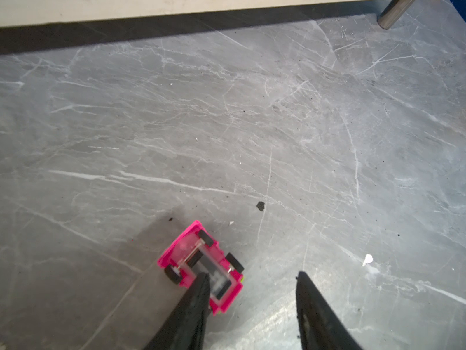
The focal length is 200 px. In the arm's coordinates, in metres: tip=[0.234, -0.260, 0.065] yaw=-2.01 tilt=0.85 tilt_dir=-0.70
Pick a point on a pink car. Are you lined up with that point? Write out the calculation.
Pink car: at (193, 255)
Going straight down, the gripper lands at: (239, 277)
Gap right in the image ≈ -0.027 m
Gap up in the image ≈ 0.011 m
Image right, in the arm's axes = (cos(yaw), sin(yaw)) = (cos(-2.01), sin(-2.01)) = (-0.425, -0.905)
Image up, in the arm's axes = (-sin(yaw), cos(yaw)) = (0.905, -0.425)
Move = gap right × image right + gap up × image up = -0.027 × (-0.425, -0.905) + 0.011 × (0.905, -0.425) = (0.021, 0.020) m
Target = tip + move = (0.234, -0.260) + (0.021, 0.020) = (0.255, -0.240) m
Distance to move = √(0.021² + 0.020²) = 0.029 m
Lined up (within 0.02 m)? 0.029 ≥ 0.02, so no
